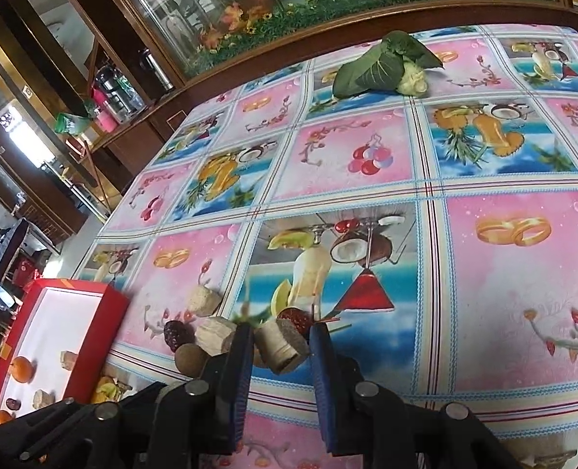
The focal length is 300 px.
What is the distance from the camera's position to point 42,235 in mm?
2864

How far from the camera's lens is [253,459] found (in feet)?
0.409

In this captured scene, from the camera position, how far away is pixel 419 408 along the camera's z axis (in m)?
0.070

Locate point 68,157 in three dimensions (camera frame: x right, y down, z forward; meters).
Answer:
(-1.600, -0.606, 1.714)

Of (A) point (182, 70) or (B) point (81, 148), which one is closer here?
(A) point (182, 70)

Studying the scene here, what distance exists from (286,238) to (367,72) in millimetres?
238

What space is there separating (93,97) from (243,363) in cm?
219.1

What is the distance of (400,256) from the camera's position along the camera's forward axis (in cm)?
17.3

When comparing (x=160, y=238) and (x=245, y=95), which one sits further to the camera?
(x=245, y=95)

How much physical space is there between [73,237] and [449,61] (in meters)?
4.011

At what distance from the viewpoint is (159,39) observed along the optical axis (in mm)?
1120

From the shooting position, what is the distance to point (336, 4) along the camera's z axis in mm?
910

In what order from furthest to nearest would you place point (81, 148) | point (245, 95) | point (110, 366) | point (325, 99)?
point (81, 148) > point (245, 95) > point (325, 99) > point (110, 366)

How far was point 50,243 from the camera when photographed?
2956 millimetres

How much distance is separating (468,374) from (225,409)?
0.113m

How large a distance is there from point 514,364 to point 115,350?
11.83 inches

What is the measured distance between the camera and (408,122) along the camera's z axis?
26.4cm

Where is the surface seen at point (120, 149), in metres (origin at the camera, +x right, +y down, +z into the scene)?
(-0.953, -0.506, 1.477)

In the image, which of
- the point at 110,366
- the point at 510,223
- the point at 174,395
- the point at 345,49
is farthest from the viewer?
the point at 345,49

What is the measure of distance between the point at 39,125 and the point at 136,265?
2.227 m

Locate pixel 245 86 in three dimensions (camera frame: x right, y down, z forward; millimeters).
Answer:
(-79, -280, 511)

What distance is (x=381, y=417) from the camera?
6.3 centimetres

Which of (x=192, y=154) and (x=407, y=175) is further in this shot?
(x=192, y=154)
